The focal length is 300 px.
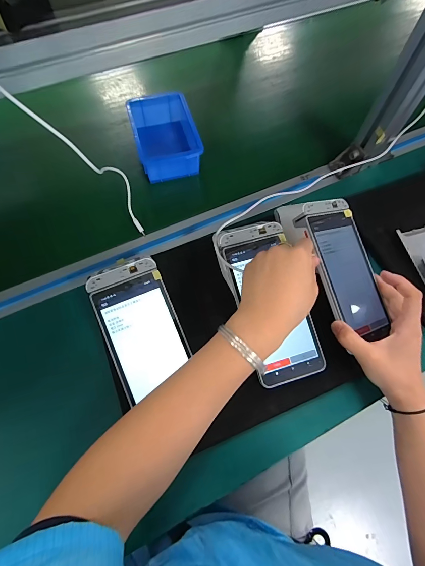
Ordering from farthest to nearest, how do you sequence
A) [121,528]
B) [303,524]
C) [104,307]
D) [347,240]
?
[303,524]
[347,240]
[104,307]
[121,528]

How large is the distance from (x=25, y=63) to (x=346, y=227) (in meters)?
0.544

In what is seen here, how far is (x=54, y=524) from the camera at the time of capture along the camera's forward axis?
0.201 m

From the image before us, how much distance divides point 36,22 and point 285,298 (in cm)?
35.8

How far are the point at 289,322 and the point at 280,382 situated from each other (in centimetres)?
10.6

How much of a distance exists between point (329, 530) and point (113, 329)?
1.033m

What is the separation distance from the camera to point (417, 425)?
0.984ft

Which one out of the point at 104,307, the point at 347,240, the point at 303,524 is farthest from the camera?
the point at 303,524

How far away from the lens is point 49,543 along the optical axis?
189 mm

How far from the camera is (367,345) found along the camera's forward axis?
313mm

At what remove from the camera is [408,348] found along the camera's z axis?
313 mm

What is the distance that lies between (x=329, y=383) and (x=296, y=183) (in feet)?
1.030

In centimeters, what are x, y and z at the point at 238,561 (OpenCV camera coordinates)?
(1.9, 20.8, 22.3)

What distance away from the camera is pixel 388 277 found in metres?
0.334

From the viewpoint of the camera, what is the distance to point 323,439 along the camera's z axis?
1.020 meters

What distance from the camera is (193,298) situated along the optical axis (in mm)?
409

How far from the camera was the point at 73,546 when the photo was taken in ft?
0.625

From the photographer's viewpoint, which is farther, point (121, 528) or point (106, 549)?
point (121, 528)

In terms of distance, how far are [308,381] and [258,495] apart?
23.7 centimetres

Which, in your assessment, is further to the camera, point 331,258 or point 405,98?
point 405,98

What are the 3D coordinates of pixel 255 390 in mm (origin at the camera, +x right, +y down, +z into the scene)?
(49, 121, 335)

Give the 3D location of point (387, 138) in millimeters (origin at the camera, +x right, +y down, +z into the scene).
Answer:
(264, -218, 449)

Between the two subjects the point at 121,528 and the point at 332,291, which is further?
the point at 332,291
